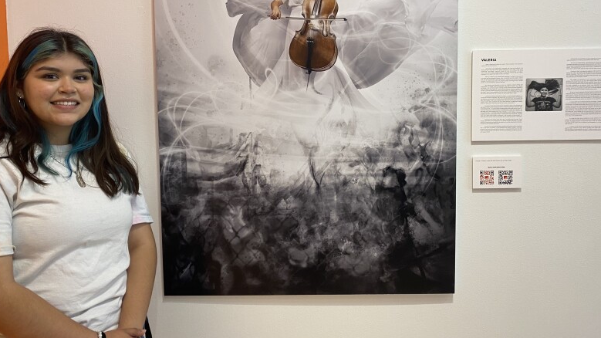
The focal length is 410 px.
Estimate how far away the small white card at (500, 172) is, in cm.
146.9
